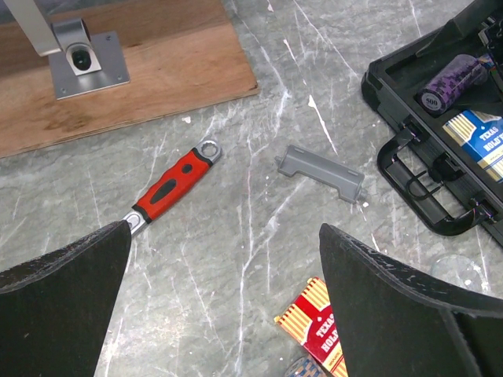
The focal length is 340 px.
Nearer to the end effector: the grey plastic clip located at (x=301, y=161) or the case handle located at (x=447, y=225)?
the grey plastic clip
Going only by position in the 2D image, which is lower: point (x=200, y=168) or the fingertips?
the fingertips
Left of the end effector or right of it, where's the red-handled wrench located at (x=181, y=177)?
left
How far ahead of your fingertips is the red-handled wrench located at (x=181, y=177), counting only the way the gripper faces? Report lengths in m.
0.192m
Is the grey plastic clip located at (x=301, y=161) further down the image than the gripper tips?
no
